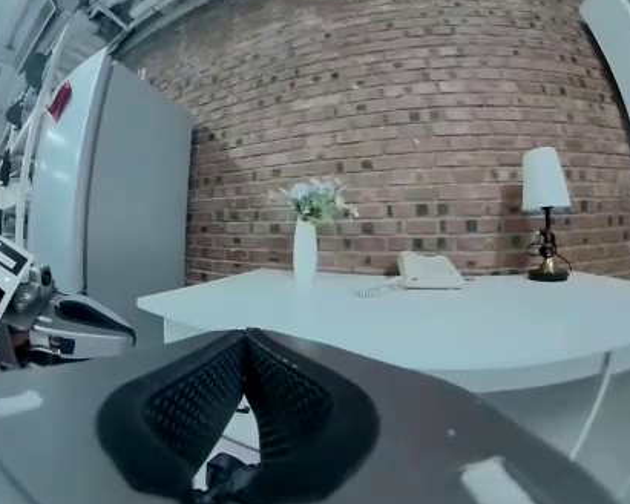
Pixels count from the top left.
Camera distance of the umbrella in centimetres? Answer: No umbrella in view.
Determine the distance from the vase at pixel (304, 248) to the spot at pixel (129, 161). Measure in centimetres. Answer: 68.4 centimeters.
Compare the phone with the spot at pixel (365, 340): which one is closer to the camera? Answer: The spot at pixel (365, 340).
